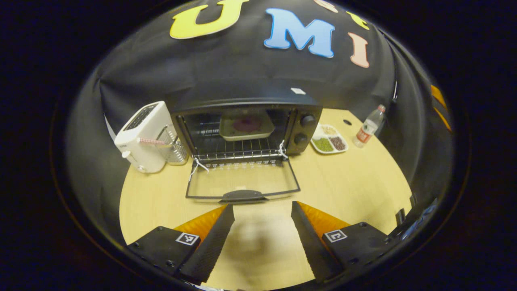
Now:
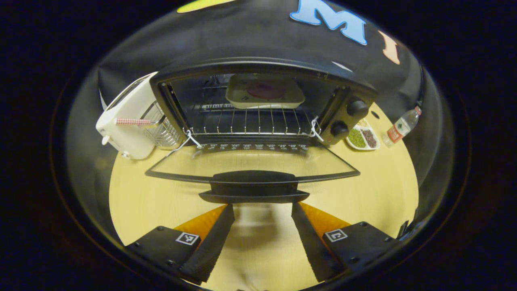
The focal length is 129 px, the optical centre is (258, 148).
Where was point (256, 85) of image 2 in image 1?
[240, 120]
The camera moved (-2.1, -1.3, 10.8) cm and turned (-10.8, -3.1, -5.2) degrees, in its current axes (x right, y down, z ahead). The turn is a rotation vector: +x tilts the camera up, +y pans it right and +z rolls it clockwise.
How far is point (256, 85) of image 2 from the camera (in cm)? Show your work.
Match in image 1: (240, 120)
Lens distortion: too large to triangulate
Depth ~ 27.2 cm
